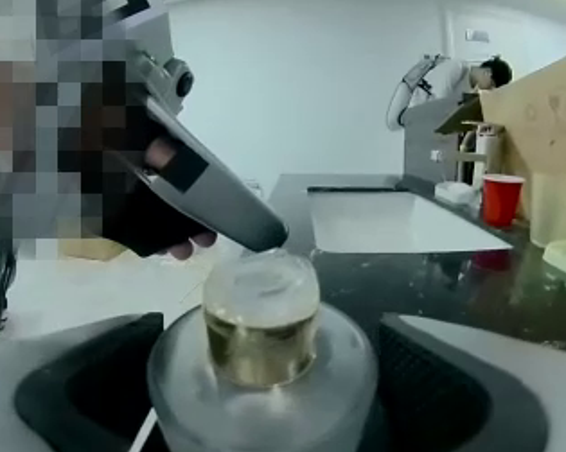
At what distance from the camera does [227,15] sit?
2.152 metres

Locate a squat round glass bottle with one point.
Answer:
(263,415)

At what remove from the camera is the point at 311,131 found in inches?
97.06

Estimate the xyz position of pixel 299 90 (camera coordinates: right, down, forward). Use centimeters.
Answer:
(16.5, -126.9, 235.0)

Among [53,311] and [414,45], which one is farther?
[414,45]

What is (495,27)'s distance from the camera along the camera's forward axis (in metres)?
1.945

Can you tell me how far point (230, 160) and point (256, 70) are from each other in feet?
3.039

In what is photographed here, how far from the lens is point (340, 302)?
23.3 cm

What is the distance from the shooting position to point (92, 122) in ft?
0.267

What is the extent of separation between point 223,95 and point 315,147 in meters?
1.044

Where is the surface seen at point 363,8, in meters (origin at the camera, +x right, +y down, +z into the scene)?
(0.812, -2.038, 2.040)

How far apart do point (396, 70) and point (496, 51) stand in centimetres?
117.2

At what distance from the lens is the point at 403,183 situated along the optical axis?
837 mm

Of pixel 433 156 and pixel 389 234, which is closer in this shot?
pixel 433 156

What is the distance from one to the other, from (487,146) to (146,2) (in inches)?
23.61

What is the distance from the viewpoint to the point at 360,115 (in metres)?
2.379

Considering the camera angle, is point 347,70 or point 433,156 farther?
point 347,70

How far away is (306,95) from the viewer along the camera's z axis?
2.362m
